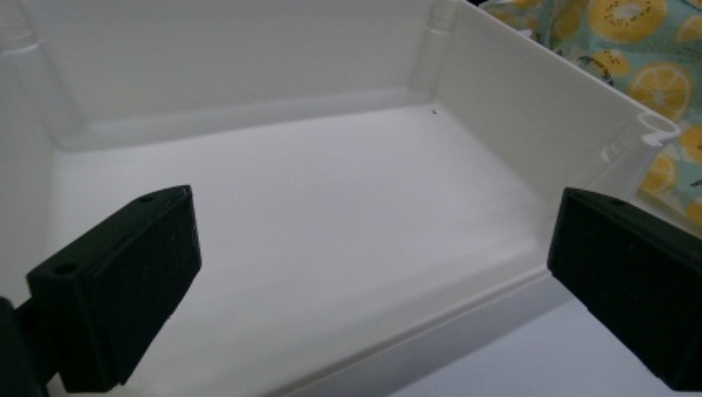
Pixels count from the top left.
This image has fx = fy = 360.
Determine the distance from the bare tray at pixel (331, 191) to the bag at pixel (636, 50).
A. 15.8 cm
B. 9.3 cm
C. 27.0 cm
C.
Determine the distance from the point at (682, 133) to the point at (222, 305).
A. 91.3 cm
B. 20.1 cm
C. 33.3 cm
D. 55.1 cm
C.
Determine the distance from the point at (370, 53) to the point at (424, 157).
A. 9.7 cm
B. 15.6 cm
A.
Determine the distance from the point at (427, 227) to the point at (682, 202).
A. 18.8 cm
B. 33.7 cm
A.
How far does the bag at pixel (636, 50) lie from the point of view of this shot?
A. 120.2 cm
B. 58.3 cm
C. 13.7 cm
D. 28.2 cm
D.
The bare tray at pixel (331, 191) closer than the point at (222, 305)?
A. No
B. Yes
A.
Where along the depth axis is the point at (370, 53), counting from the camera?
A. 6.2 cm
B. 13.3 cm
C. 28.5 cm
C.
